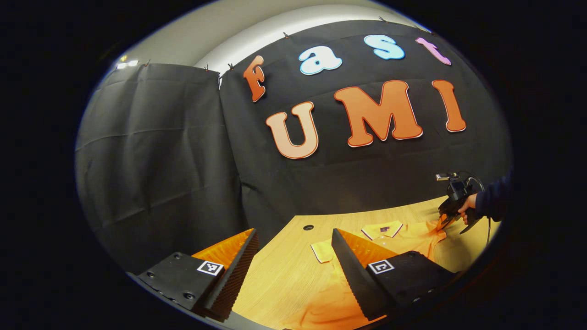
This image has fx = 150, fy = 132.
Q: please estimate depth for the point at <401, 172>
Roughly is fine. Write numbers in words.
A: fifty-nine centimetres
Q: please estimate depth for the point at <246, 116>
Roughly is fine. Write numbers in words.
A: eighty-seven centimetres
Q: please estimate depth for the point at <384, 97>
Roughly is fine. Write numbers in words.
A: fifty-two centimetres
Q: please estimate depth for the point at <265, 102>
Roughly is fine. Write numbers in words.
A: eighty centimetres
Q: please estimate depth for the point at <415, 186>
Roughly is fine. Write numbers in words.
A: fifty-eight centimetres
